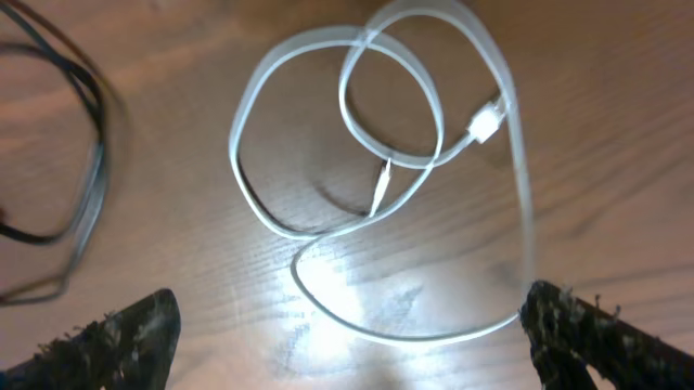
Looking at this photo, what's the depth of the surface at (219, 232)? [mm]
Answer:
226 mm.
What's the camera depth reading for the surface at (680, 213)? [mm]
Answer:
213 mm.
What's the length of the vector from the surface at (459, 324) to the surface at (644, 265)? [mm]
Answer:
123 mm.
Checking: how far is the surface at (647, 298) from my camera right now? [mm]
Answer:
231 mm.
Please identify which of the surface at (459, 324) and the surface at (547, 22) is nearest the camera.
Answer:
The surface at (547, 22).
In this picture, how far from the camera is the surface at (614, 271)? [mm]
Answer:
226 mm.
